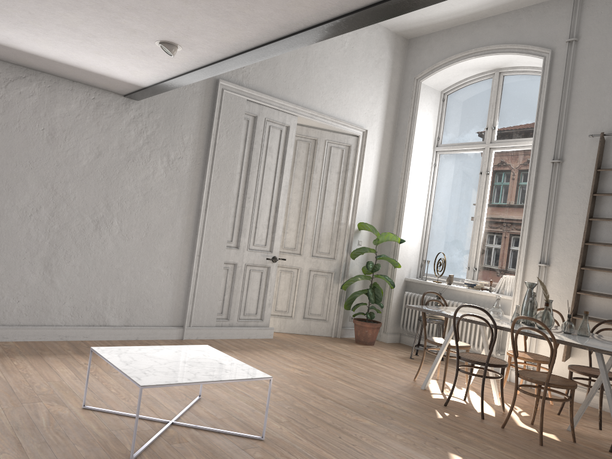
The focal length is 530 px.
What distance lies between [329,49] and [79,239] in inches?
154

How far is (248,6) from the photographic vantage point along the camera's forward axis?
2.85 meters

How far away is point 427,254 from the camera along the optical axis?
7.76 m

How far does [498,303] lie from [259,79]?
367 centimetres

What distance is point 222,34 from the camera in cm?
330

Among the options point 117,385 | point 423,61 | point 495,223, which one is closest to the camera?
point 117,385

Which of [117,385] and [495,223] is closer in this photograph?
[117,385]

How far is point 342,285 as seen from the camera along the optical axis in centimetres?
723

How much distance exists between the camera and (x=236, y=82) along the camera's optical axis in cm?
610

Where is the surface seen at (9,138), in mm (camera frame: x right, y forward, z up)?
(-2631, 4709, 850)

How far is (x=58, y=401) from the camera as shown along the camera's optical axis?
11.3 feet

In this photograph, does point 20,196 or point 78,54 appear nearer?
point 78,54

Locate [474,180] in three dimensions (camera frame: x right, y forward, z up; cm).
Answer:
(231, 728, 73)

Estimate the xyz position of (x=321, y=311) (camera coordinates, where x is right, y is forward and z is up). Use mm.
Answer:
(218, 7295, -1060)

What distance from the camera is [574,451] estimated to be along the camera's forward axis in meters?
3.87

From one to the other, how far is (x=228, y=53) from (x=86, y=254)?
2.67 metres

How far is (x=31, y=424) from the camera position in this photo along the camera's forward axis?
120 inches

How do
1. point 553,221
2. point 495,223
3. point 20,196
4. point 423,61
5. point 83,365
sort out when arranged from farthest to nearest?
point 423,61
point 495,223
point 553,221
point 20,196
point 83,365

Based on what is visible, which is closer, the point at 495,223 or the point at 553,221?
the point at 553,221

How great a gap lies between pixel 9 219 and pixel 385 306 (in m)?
4.85

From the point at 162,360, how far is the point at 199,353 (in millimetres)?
365

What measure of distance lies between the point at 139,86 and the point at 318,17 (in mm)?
2559

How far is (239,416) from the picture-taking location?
11.9 ft
